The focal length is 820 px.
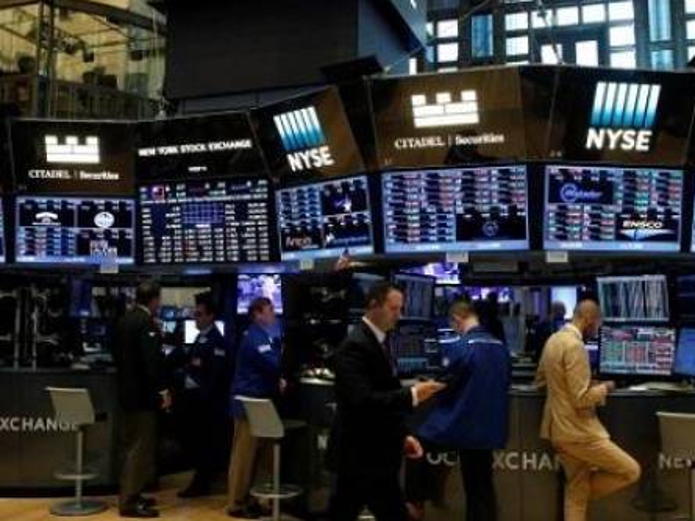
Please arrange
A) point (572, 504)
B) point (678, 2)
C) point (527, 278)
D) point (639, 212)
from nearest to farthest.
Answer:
point (572, 504) → point (639, 212) → point (527, 278) → point (678, 2)

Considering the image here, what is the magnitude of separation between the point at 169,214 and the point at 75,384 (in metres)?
1.60

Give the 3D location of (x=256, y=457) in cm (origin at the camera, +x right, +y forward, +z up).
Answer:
(-64, 588, -141)

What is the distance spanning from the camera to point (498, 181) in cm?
545

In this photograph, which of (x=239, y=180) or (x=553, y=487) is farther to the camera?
(x=239, y=180)

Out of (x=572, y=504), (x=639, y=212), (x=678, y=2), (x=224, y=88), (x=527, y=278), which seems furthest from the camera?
(x=678, y=2)

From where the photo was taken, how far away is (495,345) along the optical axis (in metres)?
4.56

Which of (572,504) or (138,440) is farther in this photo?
(138,440)

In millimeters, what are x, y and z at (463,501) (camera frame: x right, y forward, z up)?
(677, 4781, -1410)

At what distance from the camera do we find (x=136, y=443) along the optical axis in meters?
5.65

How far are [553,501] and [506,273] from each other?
2.21 metres

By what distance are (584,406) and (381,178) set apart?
89.3 inches

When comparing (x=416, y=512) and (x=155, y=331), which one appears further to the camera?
(x=155, y=331)

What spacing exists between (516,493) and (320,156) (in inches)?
108

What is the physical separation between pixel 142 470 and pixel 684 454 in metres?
3.51

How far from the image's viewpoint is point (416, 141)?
557cm

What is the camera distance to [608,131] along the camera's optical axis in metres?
5.32

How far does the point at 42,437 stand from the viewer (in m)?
6.30

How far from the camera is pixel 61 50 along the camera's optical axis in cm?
1400

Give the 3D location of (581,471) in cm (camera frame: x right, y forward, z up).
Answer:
(125, 434, -113)

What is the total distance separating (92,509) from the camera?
5.84 meters

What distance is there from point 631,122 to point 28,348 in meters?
4.99

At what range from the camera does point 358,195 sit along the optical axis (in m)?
5.89
